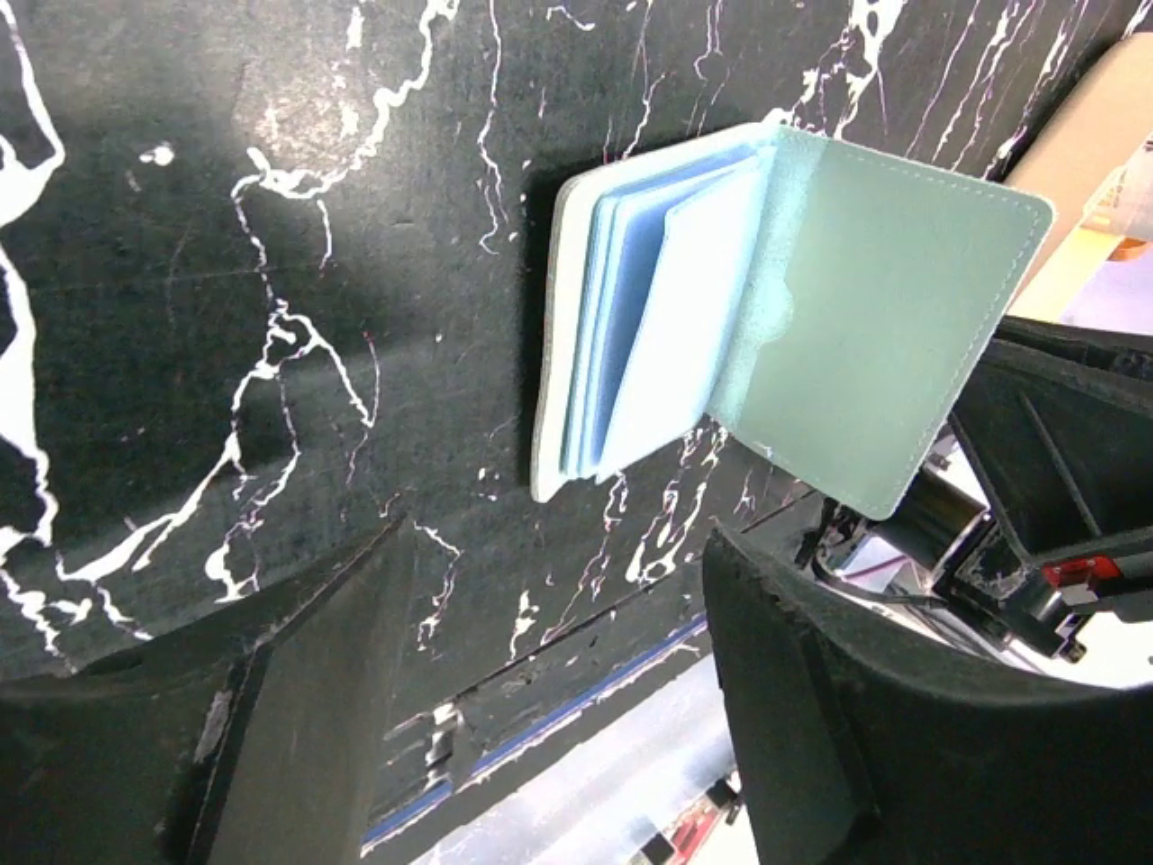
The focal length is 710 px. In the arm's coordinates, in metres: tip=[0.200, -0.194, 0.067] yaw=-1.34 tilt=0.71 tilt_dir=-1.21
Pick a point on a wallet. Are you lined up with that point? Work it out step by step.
Wallet: at (798, 287)
Where the gripper would land if it went straight down: (424, 403)
Error right in the picture ≈ 0.117 m
Error up in the picture ≈ -0.002 m
Picture right, in the arm's axes = (cos(yaw), sin(yaw)) = (cos(-1.34), sin(-1.34)) = (0.229, -0.973)
Picture up, in the arm's axes = (-sin(yaw), cos(yaw)) = (0.973, 0.229)
Move = error right × picture right + error up × picture up = 0.117 × (0.229, -0.973) + (-0.002) × (0.973, 0.229) = (0.025, -0.114) m
Goal = tip + move = (0.200, -0.194) + (0.025, -0.114) = (0.225, -0.308) m
Distance to move = √(0.025² + (-0.114)²) = 0.117 m
Lined up (within 0.02 m)? 0.117 ≥ 0.02, so no
